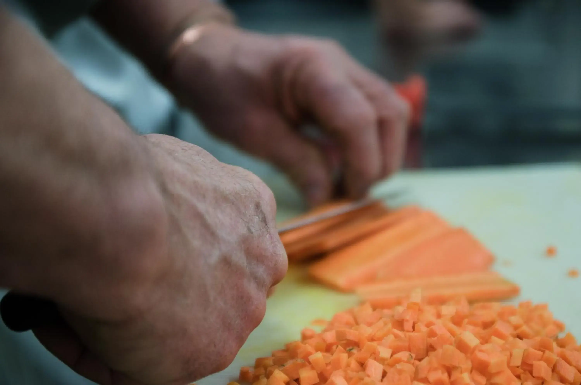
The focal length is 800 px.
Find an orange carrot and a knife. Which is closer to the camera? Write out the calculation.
Orange carrot: at (440, 288), depth ≈ 36.0 cm
Knife: at (341, 210), depth ≈ 42.4 cm
Depths: 36.0 < 42.4
Closer: orange carrot
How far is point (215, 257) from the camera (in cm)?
27.5
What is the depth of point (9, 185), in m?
0.235
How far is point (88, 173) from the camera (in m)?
0.243
